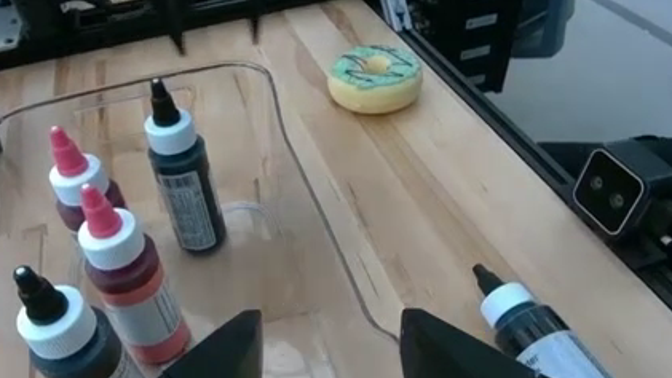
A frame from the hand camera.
Operator: If you flipped this picture across its horizontal axis, on which side of the white cap at (55,338) would the dark bottle at (537,338) be: right or left?
Robot: Right
Operator: Should a rope on the dark bottle at (537,338) be pulled leftwards to centre it in the frame?
Robot: Yes
Operator: If a tool sits on the left side of the white cap at (55,338) in the camera's view and pushes it sideways, will the white cap at (55,338) move away from the gripper?
Robot: No
Operator: Would the camera flash's light be stronger by the time it reached the dark bottle at (537,338) than at the donut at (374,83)?
Robot: Yes
Operator: If a sonar at the camera pinged, whose echo would come back first, the dark bottle at (537,338) or the donut?
Robot: The dark bottle
